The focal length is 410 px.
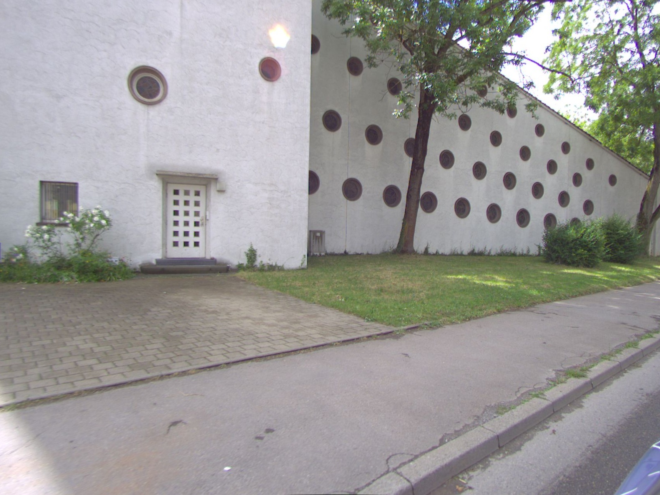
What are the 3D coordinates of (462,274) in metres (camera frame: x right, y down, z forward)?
(3.74, 0.75, 11.47)

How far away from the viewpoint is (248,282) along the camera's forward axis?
9866mm

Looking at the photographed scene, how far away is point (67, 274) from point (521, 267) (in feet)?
45.2

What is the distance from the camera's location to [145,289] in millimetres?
8446

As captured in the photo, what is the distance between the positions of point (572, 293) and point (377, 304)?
19.1 feet

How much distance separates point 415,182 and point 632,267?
939 cm

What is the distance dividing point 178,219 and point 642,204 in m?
27.3

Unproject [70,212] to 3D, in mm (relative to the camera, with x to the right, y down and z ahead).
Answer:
(-6721, -881, 10711)

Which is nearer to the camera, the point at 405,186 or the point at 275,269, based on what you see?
the point at 275,269

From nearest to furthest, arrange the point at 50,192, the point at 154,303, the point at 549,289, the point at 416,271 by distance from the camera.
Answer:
the point at 154,303, the point at 549,289, the point at 416,271, the point at 50,192

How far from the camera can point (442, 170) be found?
1972cm

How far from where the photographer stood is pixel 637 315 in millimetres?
7754

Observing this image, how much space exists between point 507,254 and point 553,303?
13496 millimetres

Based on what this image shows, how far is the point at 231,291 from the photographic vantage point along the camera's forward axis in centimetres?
857

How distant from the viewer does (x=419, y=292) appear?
359 inches

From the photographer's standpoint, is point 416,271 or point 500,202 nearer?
point 416,271

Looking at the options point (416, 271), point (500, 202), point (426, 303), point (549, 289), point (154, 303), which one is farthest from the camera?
point (500, 202)

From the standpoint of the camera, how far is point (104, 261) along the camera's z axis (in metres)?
9.72

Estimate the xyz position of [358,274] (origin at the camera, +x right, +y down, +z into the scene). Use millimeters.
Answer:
(790, 719, 11268)

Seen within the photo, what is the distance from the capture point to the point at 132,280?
953 cm

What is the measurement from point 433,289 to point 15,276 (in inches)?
358

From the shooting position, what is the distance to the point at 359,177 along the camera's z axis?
715 inches
